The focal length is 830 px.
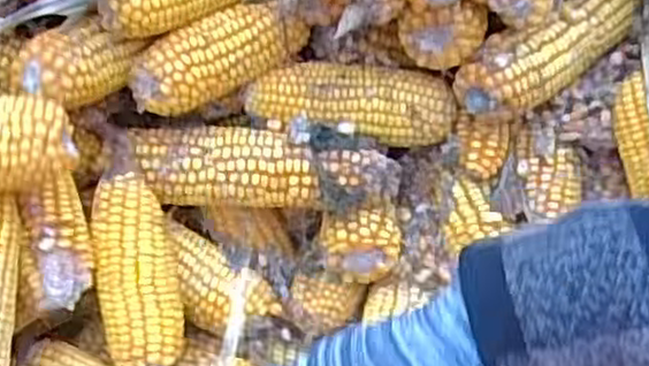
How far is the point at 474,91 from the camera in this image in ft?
1.761

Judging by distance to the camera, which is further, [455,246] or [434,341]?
[455,246]

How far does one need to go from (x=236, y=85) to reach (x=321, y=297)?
0.157m

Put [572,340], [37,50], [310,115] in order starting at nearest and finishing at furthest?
[572,340]
[37,50]
[310,115]

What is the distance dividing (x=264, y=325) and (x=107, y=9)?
0.789 feet

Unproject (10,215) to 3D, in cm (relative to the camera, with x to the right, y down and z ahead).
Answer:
(-18.4, 2.0, 47.6)

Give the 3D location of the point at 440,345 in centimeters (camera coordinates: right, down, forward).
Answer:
(4.3, 6.1, 31.8)

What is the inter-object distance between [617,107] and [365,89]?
167 millimetres

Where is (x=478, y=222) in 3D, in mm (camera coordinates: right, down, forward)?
(102, 26, 566)

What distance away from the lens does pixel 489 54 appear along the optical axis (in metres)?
0.527

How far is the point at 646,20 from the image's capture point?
0.567 m

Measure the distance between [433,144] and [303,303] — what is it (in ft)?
0.460

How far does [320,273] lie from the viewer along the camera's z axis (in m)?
0.578

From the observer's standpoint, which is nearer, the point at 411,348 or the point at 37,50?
the point at 411,348

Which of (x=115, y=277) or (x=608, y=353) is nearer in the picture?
(x=608, y=353)

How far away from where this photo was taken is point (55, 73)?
49.1 centimetres

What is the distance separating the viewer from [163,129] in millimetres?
564

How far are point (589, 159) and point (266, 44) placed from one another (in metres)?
0.232

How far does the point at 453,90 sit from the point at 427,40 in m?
0.041

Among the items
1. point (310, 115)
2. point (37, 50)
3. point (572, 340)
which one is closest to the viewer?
point (572, 340)

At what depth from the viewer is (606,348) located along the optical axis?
30.5cm

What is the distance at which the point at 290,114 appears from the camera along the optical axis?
54.9 cm

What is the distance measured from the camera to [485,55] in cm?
52.9
